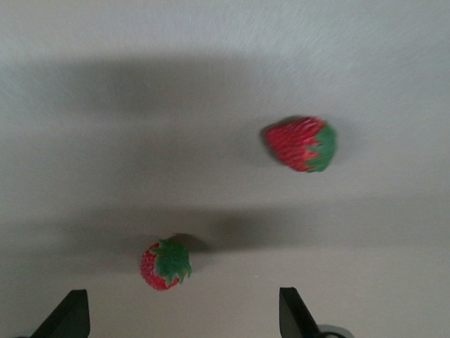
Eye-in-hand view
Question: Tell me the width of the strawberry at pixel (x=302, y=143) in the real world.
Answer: Roughly 3.8 cm

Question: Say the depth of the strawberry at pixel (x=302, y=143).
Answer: Roughly 17.9 cm

